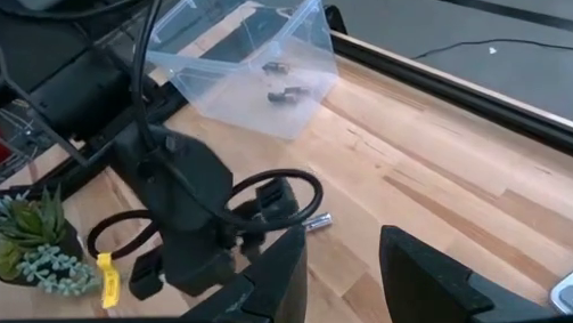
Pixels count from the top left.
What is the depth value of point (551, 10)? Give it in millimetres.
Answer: 1723 mm.
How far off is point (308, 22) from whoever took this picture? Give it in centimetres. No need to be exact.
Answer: 47 cm.
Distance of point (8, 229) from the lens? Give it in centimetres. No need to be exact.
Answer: 48 cm.
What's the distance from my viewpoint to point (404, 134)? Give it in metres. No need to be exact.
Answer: 0.47 m.
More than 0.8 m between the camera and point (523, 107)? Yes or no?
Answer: No.
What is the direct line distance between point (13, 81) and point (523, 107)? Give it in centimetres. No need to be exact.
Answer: 49 cm.
